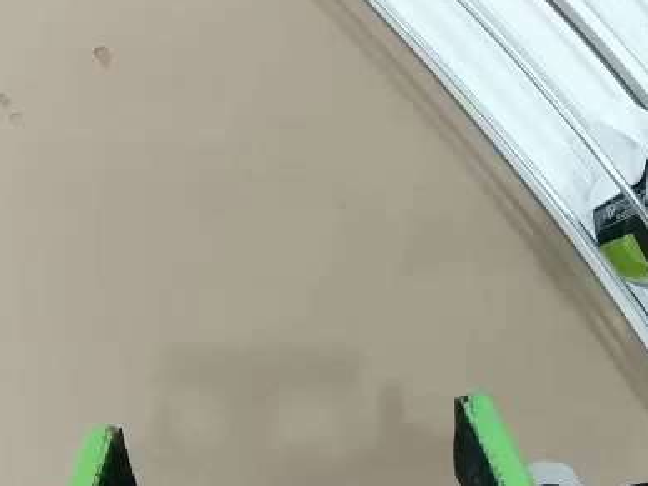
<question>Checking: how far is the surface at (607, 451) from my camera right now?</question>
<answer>approx. 0.235 m</answer>
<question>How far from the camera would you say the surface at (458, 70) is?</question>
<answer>approx. 0.253 m</answer>
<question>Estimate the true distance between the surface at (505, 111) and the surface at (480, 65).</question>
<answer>approx. 0.023 m</answer>
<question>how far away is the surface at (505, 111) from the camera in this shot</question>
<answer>approx. 0.250 m</answer>
